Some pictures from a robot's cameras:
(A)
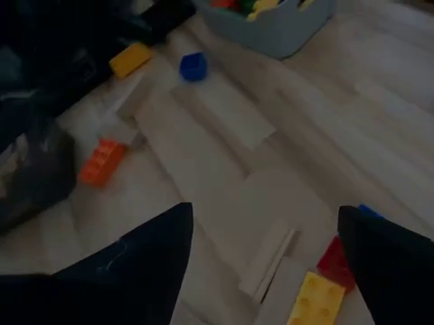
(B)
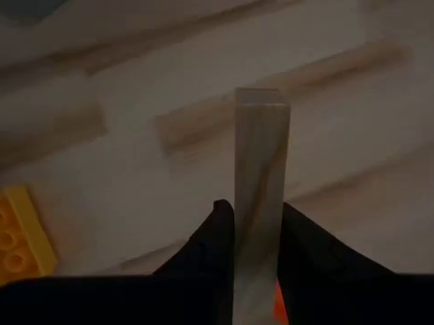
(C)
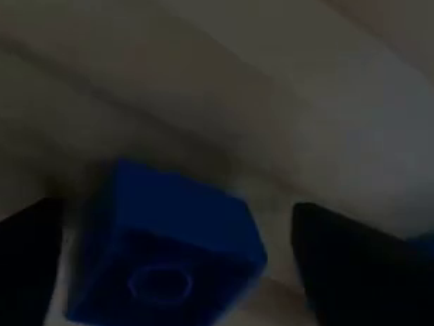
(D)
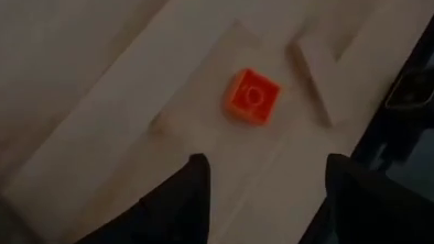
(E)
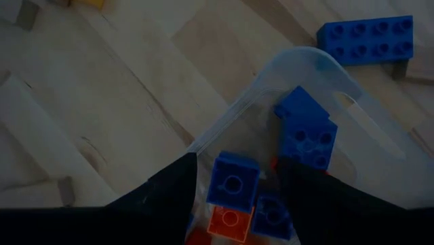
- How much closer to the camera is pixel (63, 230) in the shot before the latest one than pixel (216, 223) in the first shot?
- 6.9 cm
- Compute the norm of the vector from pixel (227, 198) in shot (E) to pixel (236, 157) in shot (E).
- roughly 3.2 cm
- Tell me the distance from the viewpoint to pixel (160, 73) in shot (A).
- roughly 47.8 cm
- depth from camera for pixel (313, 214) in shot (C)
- roughly 10.2 cm
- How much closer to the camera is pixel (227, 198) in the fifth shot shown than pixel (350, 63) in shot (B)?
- 6.0 cm
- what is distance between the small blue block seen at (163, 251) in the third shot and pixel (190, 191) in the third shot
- roughly 1.7 cm
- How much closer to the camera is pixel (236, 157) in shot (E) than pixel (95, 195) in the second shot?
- 4.1 cm
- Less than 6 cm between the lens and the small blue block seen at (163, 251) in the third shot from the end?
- no
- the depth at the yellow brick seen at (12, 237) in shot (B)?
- roughly 19.2 cm
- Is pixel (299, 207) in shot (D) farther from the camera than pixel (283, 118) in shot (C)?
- yes
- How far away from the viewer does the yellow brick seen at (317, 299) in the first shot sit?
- roughly 22.5 cm
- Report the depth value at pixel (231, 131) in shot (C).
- roughly 10.3 cm
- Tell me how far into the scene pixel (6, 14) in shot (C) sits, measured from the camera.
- roughly 7.8 cm
